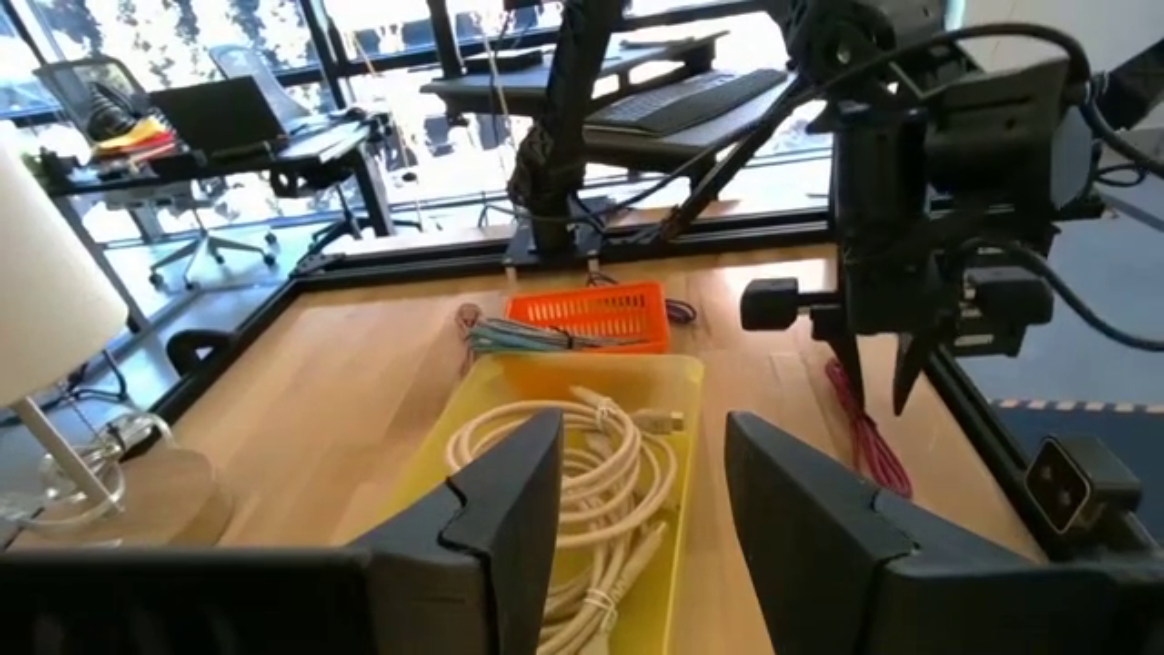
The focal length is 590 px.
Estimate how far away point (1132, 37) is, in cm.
262.3
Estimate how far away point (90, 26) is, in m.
3.071
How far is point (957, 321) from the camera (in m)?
0.382
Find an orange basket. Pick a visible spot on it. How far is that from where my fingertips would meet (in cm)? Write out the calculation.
Where the fingertips would meet: pixel (642, 436), depth ≈ 11.0 cm
Orange basket: pixel (621, 310), depth ≈ 55.9 cm
Forward = object depth − fingertip depth = 55.9 − 11.0 = 44.9 cm
Right of the fingertips ≈ 2.2 cm
Down from the fingertips ≈ -4.1 cm
Distance = √(forward² + right² + down²) = √(44.9² + 2.2² + (-4.1)²) = 45.1 cm
